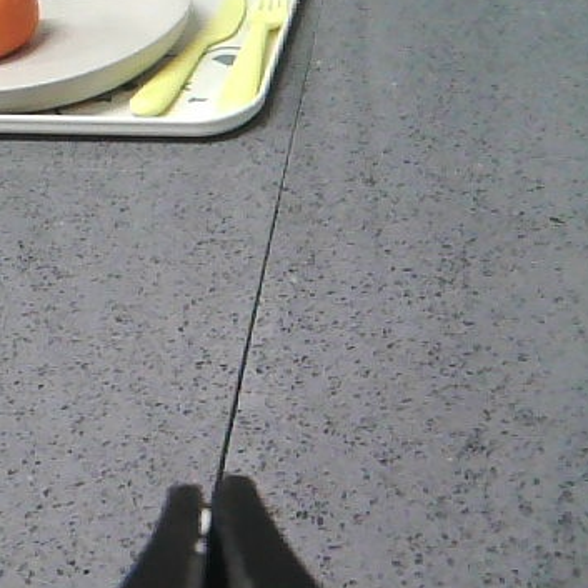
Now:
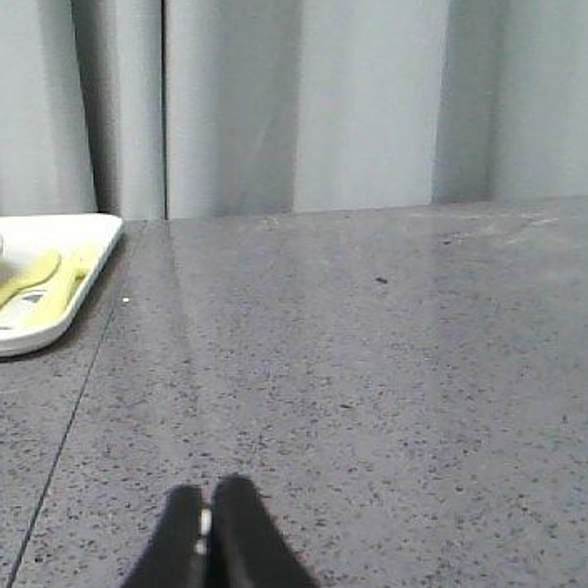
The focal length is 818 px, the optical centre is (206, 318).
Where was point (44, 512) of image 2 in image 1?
[259, 321]
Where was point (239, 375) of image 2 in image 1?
[441, 172]
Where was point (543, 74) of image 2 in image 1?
out of view
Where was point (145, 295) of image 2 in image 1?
[339, 56]
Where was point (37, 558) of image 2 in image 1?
[258, 370]
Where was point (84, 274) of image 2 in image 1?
[275, 29]
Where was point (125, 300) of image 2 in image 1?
[318, 63]
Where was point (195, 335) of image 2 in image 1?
[395, 115]
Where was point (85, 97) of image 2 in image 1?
out of view
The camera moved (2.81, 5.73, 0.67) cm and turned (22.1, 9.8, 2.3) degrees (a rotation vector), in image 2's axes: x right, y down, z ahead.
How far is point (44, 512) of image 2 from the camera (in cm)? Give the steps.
In image 1: (259, 321)
Lens distortion: small
Corrected for the turn = (259, 321) rotated by (-22.1, -9.8, -2.3) degrees = (122, 656)
Parallax in y = 656 - 512 = 144 px
Pixels from centre = 656 - 318 = 338 px
Depth = (focal length * move down - pixels from centre * move ahead) / parallax = (818 * 5.73 - 338 * 0.67) / 144 = (4687.14 - 226.46) / 144 = 4460.68 / 144 = 31.0 cm
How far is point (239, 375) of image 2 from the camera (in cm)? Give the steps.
In image 1: (441, 172)
Lens distortion: small
Corrected for the turn = (441, 172) rotated by (-22.1, -9.8, -2.3) degrees = (295, 485)
Parallax in y = 485 - 375 = 110 px
Pixels from centre = 485 - 318 = 167 px
Depth = (focal length * move down - pixels from centre * move ahead) / parallax = (818 * 5.73 - 167 * 0.67) / 110 = (4687.14 - 111.89) / 110 = 4575.25 / 110 = 41.6 cm
